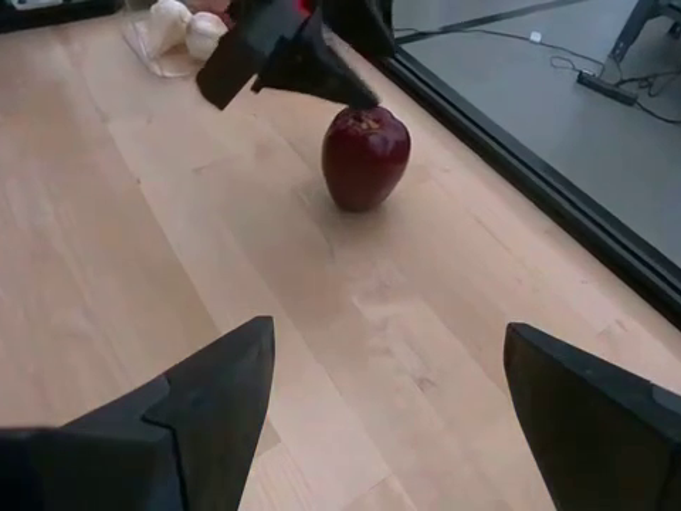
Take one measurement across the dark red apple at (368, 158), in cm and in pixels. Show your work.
Real size ≈ 6.7 cm
Edge pixels: (322, 158), (407, 158)
Size in the image = 407 − 322 = 85 px
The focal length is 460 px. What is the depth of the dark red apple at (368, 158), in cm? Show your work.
Distance from the camera = focal length × real size / size in the image = 460 × 6.7 / 85 = 36.3 cm
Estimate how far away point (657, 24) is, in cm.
259.1
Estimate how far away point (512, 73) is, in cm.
223.4
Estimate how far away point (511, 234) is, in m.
0.401
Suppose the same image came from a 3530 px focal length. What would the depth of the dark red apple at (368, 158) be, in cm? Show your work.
Distance from the camera = focal length × real size / size in the image = 3530 × 6.7 / 85 = 278.2 cm
